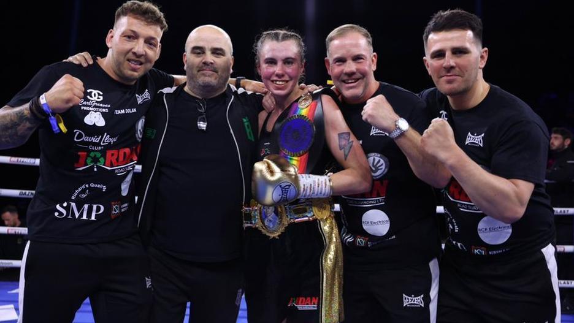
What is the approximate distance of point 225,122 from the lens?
229 cm

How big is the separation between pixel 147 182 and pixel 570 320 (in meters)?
3.00

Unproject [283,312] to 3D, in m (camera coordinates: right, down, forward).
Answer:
(-0.01, 0.64, 2.08)

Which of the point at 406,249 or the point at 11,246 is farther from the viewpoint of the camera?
the point at 11,246

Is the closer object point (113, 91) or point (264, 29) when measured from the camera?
point (113, 91)

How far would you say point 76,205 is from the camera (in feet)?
6.82

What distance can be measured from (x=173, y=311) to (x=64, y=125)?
919 mm

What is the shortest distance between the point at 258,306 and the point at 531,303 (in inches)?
42.7

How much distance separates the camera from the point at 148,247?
2.23 m

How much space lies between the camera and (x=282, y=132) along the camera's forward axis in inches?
86.7

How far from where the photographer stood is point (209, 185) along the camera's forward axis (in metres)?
2.20

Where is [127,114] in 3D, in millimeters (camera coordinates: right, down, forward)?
(-698, -204, 2154)

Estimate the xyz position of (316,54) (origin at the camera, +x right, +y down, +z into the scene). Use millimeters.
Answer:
(630, -2308, 10656)

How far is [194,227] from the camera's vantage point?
2176 mm

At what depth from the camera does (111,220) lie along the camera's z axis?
2143 millimetres

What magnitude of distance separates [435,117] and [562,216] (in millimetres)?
3221

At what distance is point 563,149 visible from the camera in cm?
473

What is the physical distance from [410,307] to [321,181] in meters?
0.62

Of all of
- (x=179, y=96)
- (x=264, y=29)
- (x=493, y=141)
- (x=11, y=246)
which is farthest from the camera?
(x=264, y=29)

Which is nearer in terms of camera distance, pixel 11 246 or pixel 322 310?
pixel 322 310

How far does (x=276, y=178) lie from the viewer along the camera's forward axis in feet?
6.21

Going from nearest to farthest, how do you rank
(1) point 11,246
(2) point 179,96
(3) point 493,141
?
1. (3) point 493,141
2. (2) point 179,96
3. (1) point 11,246

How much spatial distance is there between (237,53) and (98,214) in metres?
9.22
